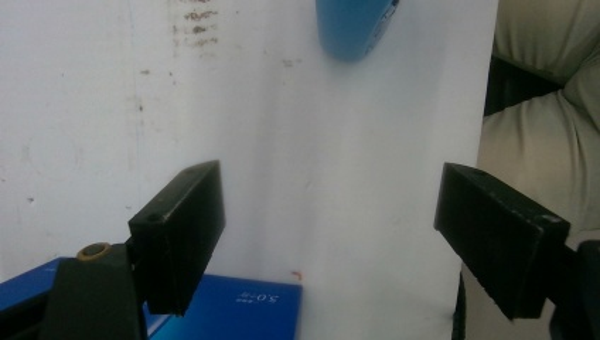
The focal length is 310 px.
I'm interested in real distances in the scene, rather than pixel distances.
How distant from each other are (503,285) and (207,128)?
0.805 feet

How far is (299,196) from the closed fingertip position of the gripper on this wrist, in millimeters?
160

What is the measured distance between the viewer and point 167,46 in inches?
10.35

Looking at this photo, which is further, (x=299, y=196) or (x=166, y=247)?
(x=299, y=196)

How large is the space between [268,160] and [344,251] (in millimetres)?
106

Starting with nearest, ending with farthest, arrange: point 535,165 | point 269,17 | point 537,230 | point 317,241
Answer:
1. point 537,230
2. point 269,17
3. point 317,241
4. point 535,165

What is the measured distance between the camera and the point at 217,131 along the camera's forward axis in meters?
0.270

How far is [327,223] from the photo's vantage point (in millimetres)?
274

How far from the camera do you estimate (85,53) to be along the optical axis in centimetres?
27.1

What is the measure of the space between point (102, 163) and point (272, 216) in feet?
0.546

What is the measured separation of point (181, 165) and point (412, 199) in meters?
0.206

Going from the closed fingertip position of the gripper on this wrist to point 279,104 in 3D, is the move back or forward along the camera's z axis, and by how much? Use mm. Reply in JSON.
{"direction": "forward", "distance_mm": 148}

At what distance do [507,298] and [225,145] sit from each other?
0.774ft

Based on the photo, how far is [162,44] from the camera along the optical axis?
0.263 m

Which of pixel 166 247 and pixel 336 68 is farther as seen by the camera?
pixel 336 68

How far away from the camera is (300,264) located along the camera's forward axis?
0.282 meters

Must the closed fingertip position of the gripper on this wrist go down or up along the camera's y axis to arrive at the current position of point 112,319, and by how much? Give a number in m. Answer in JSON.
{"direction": "down", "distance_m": 0.017}

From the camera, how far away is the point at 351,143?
10.30 inches

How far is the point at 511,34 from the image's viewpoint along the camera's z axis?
0.392 metres

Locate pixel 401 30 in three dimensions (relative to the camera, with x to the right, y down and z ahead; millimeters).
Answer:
(81, -112, 245)

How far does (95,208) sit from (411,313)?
0.313 metres

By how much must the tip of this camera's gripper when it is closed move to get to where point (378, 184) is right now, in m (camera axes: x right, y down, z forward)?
(0.058, 0.005, 0.151)

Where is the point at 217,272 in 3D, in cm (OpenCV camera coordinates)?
(-7.9, 9.7, 29.0)

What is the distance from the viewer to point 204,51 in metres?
0.261

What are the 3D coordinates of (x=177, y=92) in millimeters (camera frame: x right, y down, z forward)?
(-108, -68, 268)

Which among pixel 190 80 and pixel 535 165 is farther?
pixel 535 165

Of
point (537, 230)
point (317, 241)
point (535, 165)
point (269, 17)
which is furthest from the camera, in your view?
point (535, 165)
